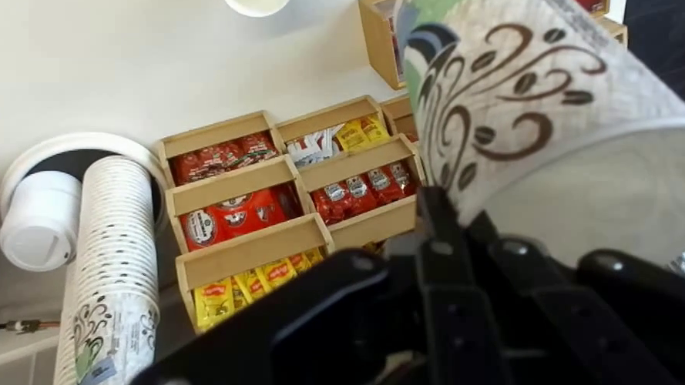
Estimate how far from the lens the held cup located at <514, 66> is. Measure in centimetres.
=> Roughly 14.7 centimetres.
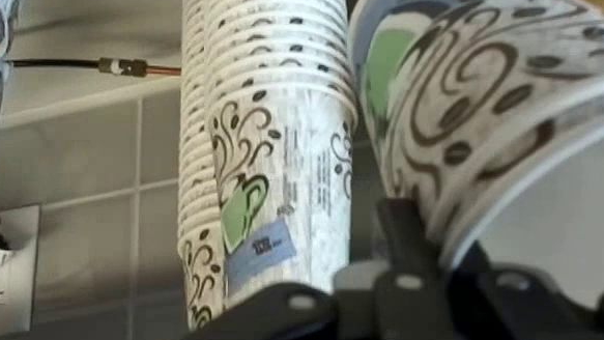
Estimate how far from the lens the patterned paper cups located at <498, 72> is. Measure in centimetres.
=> Roughly 15.4 centimetres.
